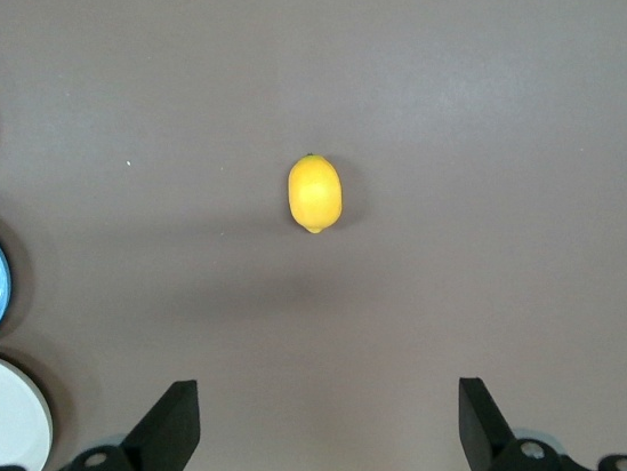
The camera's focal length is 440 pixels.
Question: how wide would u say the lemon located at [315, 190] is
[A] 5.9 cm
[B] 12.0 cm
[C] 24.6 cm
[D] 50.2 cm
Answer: [A]

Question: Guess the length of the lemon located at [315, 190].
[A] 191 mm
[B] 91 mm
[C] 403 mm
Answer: [B]

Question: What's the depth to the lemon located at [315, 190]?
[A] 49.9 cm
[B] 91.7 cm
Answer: [A]

